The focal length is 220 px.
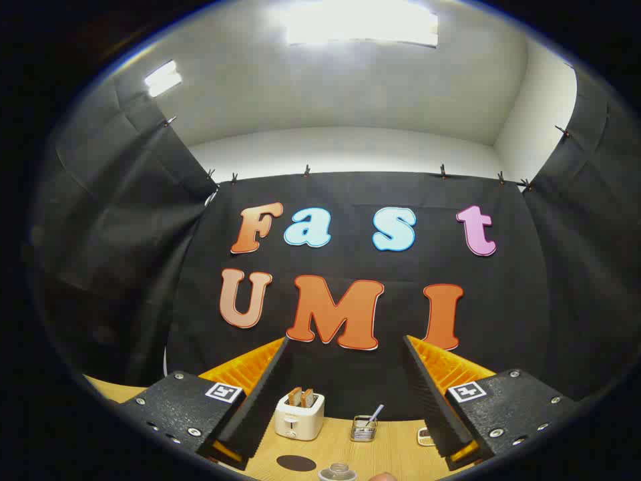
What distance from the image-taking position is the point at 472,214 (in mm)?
804

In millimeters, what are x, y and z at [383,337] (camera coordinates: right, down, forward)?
(207, 381, 657)

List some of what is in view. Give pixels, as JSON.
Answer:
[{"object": "cup", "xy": [337, 472]}]

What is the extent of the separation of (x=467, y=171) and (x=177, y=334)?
2669 millimetres

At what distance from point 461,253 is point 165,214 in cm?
159.5

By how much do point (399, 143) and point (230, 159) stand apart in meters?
1.96

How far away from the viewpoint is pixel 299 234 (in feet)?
3.31

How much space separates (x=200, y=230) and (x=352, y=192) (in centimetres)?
98.4

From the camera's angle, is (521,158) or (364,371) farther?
(521,158)

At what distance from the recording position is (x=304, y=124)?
2275mm

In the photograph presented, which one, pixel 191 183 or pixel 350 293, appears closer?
pixel 350 293

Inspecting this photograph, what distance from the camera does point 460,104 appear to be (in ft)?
4.77

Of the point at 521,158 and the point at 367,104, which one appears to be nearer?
the point at 521,158

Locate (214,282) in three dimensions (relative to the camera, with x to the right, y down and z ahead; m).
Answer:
(-0.555, 0.240, 1.018)

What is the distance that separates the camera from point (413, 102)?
165.6cm

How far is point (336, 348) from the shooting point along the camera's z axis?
2.243 ft

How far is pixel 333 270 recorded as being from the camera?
852 mm

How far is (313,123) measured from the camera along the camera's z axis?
7.354ft
